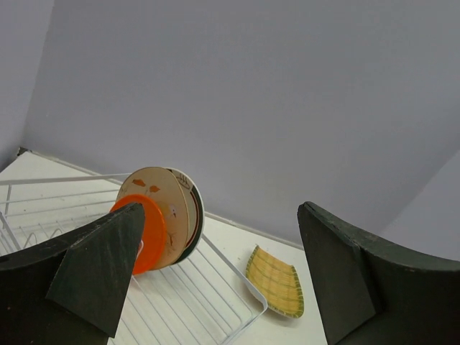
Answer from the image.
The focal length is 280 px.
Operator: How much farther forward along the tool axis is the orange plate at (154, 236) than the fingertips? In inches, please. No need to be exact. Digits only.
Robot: 6
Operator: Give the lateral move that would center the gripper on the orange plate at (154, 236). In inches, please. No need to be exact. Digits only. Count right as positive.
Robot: -5
